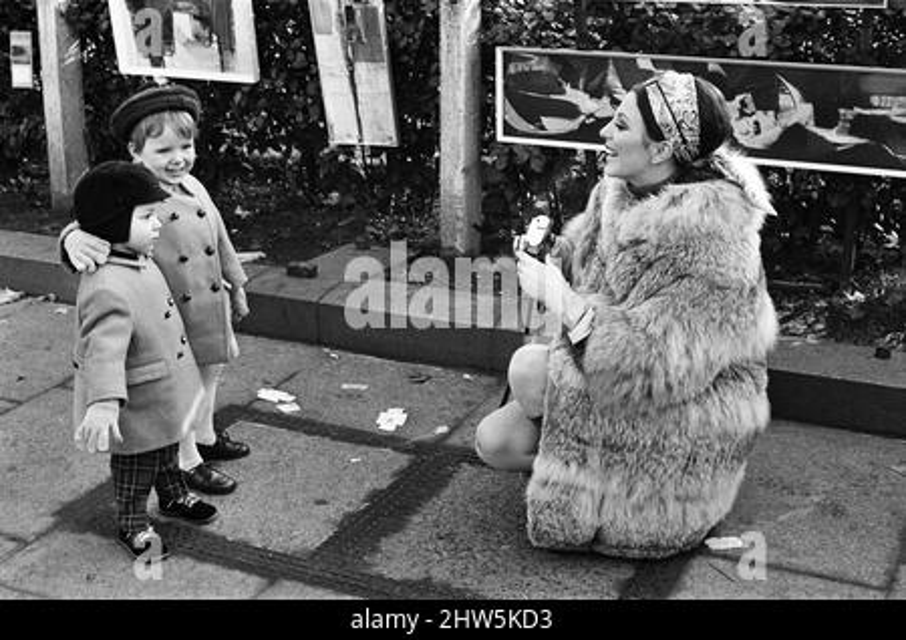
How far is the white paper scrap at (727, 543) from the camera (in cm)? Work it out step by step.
Opposite edges: (704, 545), (744, 542)
Real size ≈ 12.5 cm
Apparent size = sqrt((744 - 704)^2 + (545 - 542)^2) = 40 px
Focal length ≈ 1290 px
Distance from the camera = focal length * real size / apparent size = 1290 * 12.5 / 40 = 403.1 cm
